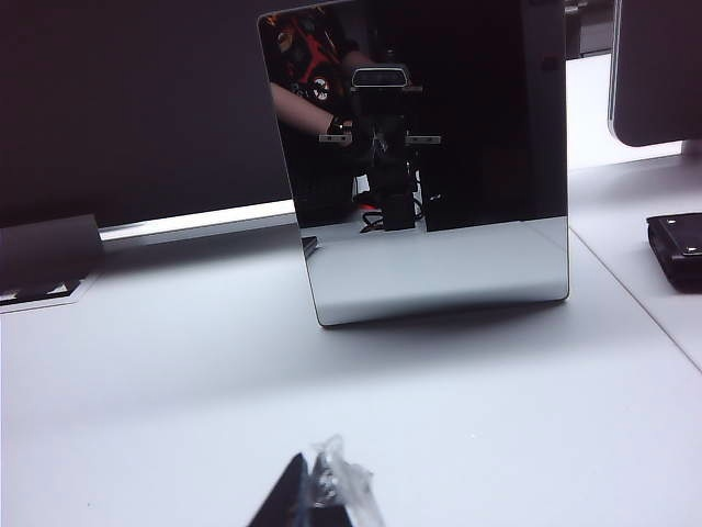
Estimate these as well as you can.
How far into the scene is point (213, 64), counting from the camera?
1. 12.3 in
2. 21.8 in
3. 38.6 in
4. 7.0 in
2.
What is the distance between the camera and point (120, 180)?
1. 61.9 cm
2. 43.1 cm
1.
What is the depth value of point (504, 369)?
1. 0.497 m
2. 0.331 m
2.
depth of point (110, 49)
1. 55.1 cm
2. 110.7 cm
1.
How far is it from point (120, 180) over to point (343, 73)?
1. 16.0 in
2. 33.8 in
1.
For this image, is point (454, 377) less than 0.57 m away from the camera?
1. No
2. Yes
2.
